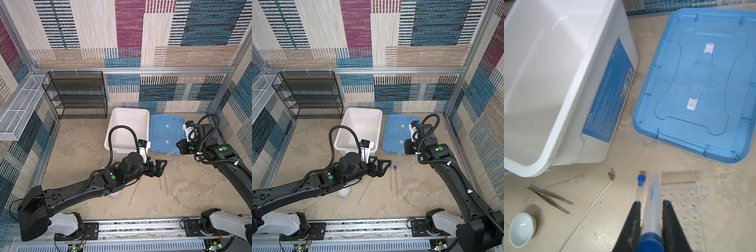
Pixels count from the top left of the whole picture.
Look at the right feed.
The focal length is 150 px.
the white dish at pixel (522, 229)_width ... 2.4 inches
